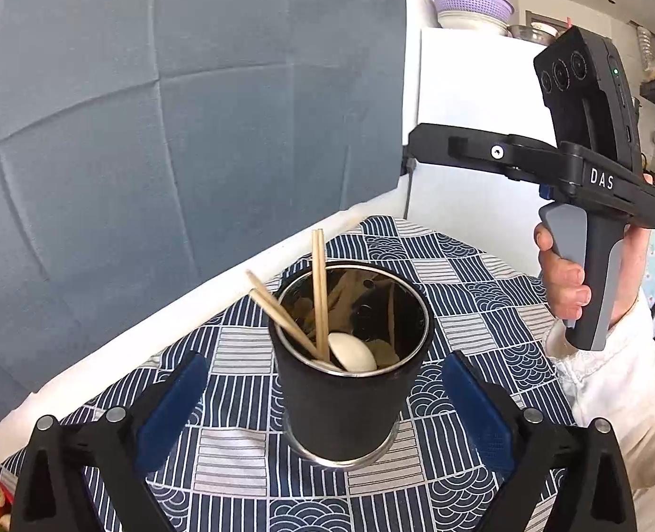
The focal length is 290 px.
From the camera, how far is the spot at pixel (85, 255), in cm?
~25.7 cm
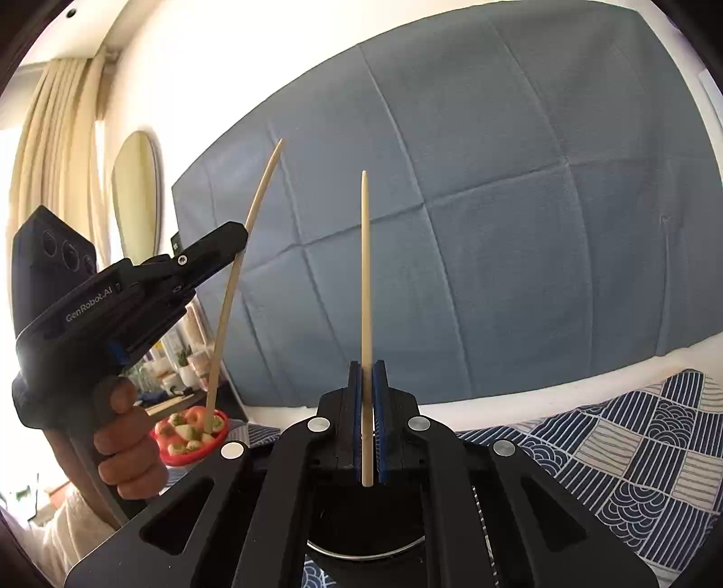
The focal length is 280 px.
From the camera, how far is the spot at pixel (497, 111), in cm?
~26.8 cm
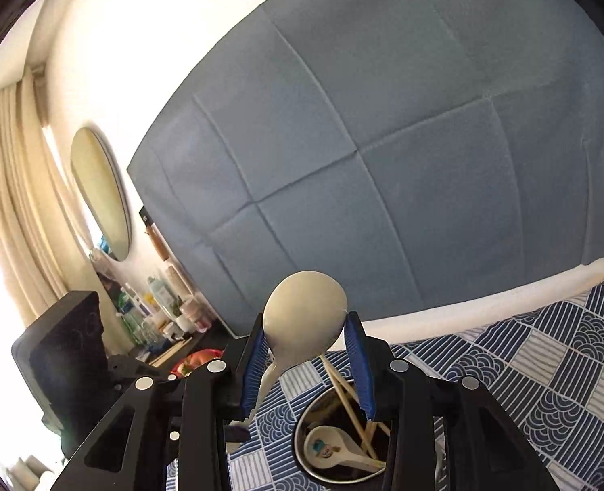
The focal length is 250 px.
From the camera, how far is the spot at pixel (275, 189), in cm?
~41.1 cm
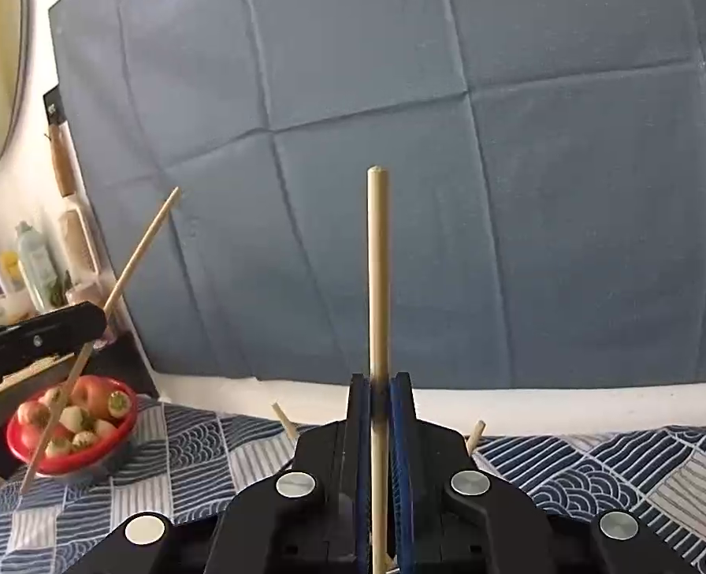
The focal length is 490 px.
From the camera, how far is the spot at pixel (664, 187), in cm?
~34.1 cm
